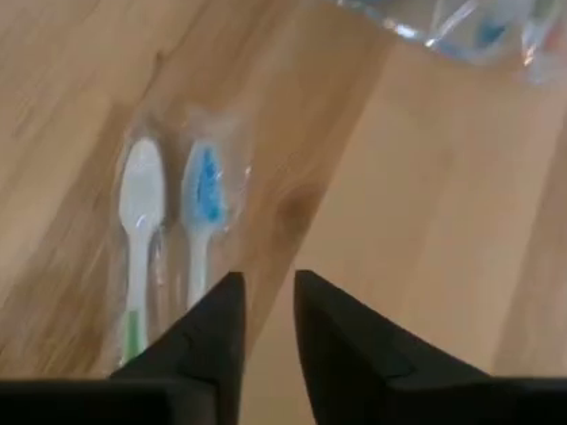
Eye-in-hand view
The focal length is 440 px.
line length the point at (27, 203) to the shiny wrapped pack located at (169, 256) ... 2 inches.
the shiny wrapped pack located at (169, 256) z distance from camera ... 6 inches.
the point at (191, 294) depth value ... 6 inches.
